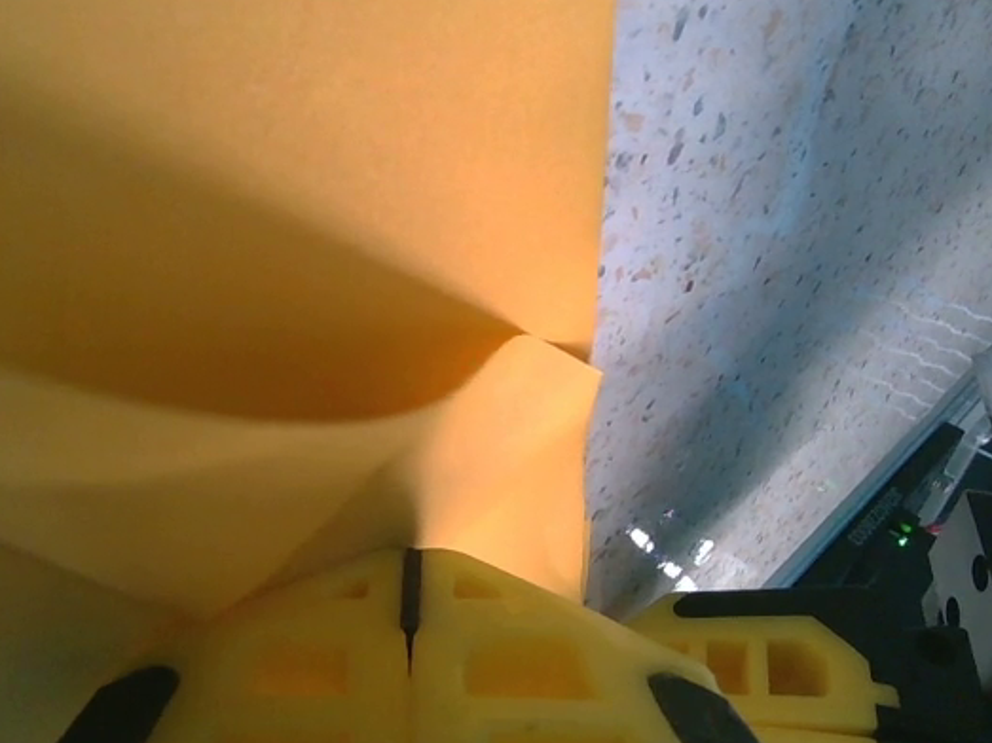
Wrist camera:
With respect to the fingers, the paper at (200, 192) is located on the left.
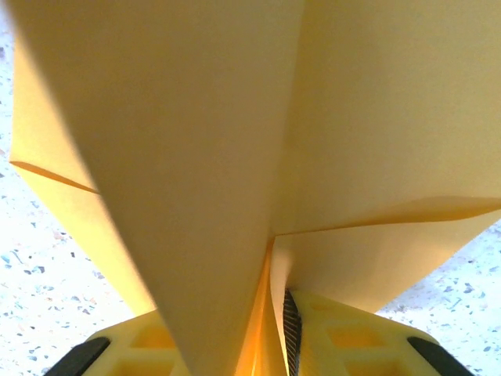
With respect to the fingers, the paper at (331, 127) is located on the right.
